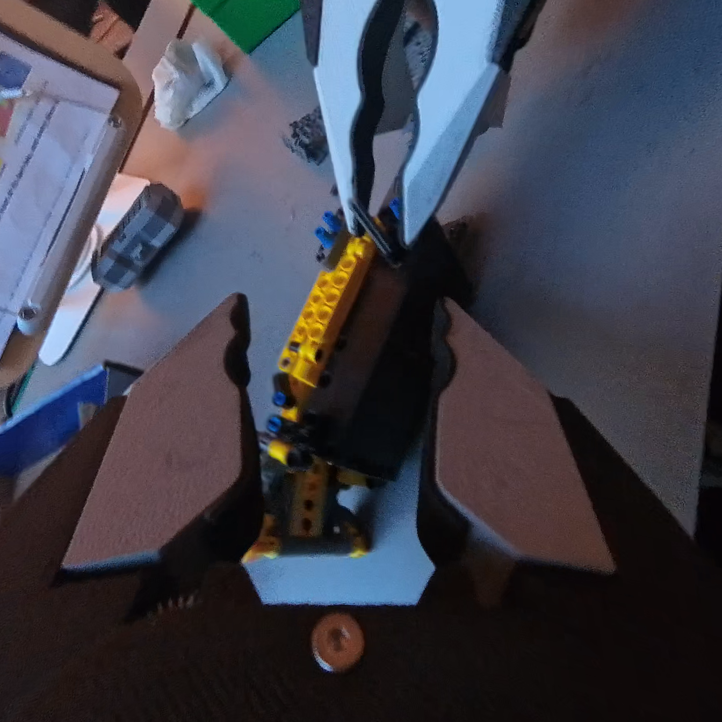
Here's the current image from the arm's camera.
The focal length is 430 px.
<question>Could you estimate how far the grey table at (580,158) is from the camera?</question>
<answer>0.221 m</answer>
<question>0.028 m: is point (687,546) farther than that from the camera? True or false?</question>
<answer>True</answer>
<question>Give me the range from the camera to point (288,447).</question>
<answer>0.165 m</answer>
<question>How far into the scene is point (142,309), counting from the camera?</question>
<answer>0.392 m</answer>
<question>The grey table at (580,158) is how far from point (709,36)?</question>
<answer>0.075 m</answer>
